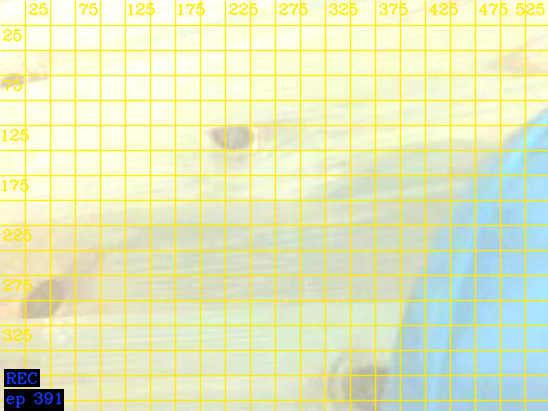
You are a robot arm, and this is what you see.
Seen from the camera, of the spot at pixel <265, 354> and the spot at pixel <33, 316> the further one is the spot at pixel <33, 316>.
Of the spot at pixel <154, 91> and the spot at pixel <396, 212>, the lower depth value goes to the spot at pixel <396, 212>.
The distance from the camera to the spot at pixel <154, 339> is 372 mm.
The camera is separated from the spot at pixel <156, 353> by 371 mm.
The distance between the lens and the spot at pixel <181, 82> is 396 mm.
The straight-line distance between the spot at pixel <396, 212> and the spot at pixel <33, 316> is 207 mm.
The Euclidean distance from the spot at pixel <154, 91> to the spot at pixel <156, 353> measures 139 mm.
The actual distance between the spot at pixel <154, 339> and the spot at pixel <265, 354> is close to 61 mm.
